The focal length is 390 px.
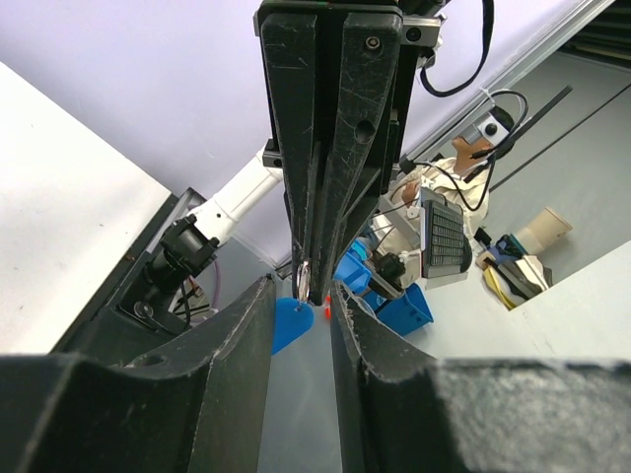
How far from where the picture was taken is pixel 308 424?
0.709 metres

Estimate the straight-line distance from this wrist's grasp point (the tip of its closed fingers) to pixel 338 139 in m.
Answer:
0.065

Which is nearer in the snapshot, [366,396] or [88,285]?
[366,396]

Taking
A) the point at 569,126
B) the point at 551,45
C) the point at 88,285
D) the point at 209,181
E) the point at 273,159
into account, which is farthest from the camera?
the point at 569,126

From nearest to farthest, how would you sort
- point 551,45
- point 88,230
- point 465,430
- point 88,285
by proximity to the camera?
point 465,430
point 88,285
point 88,230
point 551,45

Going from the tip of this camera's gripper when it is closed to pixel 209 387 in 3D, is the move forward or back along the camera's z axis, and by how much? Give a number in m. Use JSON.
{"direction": "back", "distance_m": 0.087}

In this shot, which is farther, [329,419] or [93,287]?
[329,419]

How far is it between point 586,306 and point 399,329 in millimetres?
1199

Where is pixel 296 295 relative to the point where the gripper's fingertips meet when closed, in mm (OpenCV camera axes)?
(-3, 7, 21)

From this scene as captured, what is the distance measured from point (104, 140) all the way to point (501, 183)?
12.064 feet

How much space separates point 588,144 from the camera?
131.09 inches

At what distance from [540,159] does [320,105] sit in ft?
13.423

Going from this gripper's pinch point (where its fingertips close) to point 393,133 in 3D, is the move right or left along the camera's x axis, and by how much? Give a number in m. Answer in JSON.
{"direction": "right", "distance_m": 0.046}

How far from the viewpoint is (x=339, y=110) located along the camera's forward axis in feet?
0.535

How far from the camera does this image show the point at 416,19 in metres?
0.161

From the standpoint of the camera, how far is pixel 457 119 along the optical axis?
0.761m

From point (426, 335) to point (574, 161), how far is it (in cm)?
203.5

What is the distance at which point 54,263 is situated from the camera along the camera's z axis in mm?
532

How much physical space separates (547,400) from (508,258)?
314.7 cm

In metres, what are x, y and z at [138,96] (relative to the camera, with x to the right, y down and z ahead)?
(-0.353, -0.293, 0.776)

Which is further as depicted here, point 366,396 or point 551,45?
point 551,45

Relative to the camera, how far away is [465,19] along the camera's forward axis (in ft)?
2.264

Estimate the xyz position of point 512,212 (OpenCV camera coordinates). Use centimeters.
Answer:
(177.4, -25.5, 343.7)

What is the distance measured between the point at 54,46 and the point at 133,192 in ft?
1.024

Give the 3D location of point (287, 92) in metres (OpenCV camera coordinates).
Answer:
(-0.011, -0.063, 0.164)

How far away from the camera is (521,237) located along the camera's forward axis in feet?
9.617

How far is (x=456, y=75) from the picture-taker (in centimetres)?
74.0
